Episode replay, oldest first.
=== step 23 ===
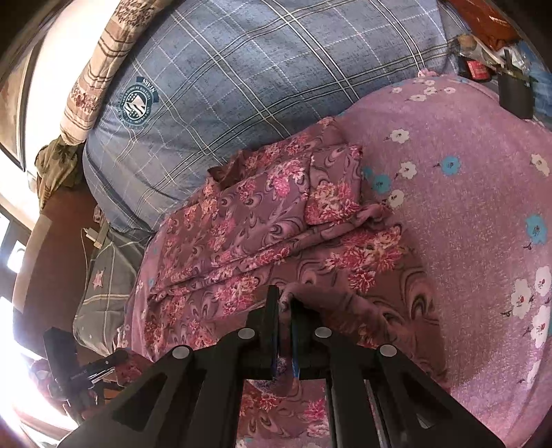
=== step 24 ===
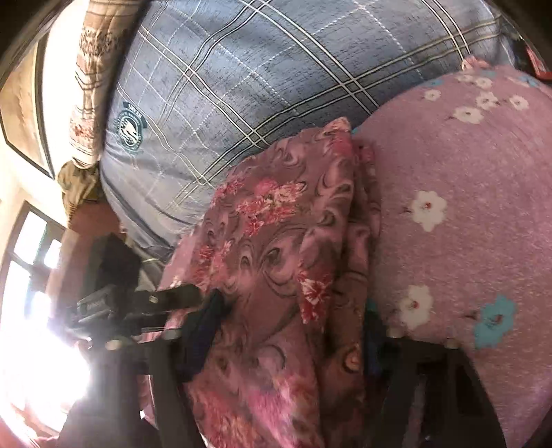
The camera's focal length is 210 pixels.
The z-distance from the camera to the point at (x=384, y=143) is 14.1 centimetres.
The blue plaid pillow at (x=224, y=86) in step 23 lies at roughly 30.2 centimetres from the camera.
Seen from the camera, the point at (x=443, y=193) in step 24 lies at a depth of 8.7 centimetres.
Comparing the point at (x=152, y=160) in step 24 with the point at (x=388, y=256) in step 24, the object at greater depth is the point at (x=152, y=160) in step 24.
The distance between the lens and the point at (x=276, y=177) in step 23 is 23.4 centimetres.
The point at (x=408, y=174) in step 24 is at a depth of 11.2 centimetres.
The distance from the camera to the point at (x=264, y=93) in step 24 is 21.2 centimetres.
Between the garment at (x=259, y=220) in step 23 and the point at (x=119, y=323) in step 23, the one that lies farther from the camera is the point at (x=119, y=323) in step 23.
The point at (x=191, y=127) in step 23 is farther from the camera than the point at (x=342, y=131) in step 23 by 12.4 centimetres.
